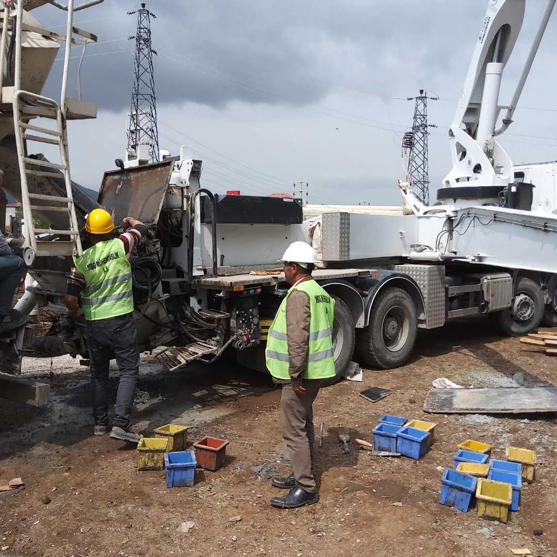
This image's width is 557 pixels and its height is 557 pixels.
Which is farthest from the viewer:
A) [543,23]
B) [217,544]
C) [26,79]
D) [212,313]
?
[543,23]

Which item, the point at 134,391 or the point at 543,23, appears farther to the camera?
the point at 543,23

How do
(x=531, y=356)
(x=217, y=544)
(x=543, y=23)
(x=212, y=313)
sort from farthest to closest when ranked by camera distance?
(x=531, y=356) → (x=543, y=23) → (x=212, y=313) → (x=217, y=544)

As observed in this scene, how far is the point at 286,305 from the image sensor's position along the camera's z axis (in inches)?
149

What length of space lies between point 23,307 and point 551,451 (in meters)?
4.96

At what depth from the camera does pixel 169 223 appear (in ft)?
19.1

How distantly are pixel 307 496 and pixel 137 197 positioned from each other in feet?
12.1

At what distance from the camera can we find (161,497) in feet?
12.7

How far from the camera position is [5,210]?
4992mm

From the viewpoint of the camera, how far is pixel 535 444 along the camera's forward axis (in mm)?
4824

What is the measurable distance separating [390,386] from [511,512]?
10.1 feet

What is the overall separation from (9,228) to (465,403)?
16.2 ft

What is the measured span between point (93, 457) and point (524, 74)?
7730mm

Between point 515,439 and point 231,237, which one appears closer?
point 515,439

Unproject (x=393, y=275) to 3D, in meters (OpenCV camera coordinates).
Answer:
(1.52, -0.04, 7.28)

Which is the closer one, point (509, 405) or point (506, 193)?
point (509, 405)

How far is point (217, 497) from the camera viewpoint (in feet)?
12.8

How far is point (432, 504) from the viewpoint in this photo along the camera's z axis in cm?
379

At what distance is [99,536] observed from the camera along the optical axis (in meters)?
3.39

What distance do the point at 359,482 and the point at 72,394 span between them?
3661 mm

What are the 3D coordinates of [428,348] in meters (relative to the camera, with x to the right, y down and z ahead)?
(2.37, 1.11, 8.70)

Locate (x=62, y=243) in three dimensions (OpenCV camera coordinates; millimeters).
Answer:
(-1795, -294, 4578)

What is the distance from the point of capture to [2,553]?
324cm
